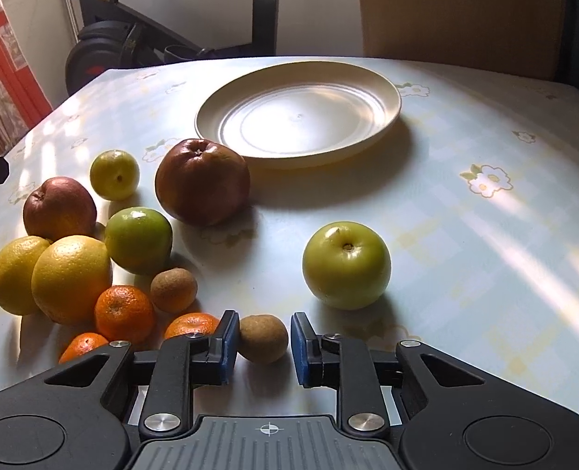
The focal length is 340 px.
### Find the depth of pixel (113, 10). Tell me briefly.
From the lens, pixel (113, 10) is about 773 mm away.

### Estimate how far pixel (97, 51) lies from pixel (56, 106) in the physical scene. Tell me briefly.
The actual distance between pixel (56, 106) and pixel (97, 51) is close to 387 mm.

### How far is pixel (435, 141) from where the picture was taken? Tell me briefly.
The z-distance from the camera to pixel (435, 141) is 283 mm.

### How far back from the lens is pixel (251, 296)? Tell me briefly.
The distance from the camera to pixel (251, 296) is 207 mm.

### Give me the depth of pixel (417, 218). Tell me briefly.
The range from the camera to pixel (417, 218) is 229 mm.

